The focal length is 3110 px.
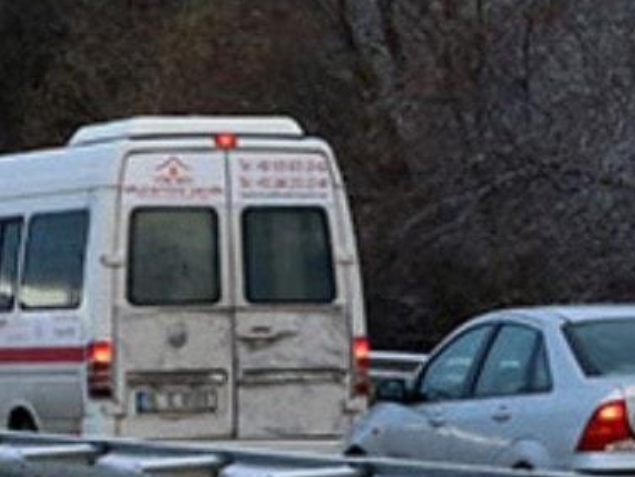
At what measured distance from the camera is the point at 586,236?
120ft

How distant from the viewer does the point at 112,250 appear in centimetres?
1941

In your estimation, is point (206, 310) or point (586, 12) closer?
point (206, 310)

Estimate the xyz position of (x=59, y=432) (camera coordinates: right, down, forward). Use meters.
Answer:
(-1.65, 1.24, 19.94)

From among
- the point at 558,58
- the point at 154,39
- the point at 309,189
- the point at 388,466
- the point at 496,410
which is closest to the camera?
the point at 388,466

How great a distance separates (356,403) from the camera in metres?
20.2

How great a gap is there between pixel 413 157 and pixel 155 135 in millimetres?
21059

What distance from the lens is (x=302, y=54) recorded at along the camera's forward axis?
42930 millimetres

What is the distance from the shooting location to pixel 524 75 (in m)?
39.6

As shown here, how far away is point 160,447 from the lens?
52.8 feet

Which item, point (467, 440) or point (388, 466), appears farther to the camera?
point (467, 440)

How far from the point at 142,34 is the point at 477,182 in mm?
14328

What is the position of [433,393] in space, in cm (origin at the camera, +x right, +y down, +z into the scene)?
(66, 89, 1789)

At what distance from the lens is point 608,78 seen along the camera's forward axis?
38103mm

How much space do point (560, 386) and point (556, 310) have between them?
84cm

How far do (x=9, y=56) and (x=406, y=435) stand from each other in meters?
39.9

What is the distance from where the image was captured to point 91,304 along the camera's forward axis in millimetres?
19459

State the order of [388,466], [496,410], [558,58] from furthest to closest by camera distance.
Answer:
[558,58], [496,410], [388,466]

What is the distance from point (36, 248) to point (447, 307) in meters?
19.2

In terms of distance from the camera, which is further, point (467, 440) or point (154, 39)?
point (154, 39)

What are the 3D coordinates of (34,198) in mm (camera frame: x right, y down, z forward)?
(-1867, -266, 20474)

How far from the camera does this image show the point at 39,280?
20.3 m

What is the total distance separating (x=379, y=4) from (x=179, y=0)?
991 centimetres
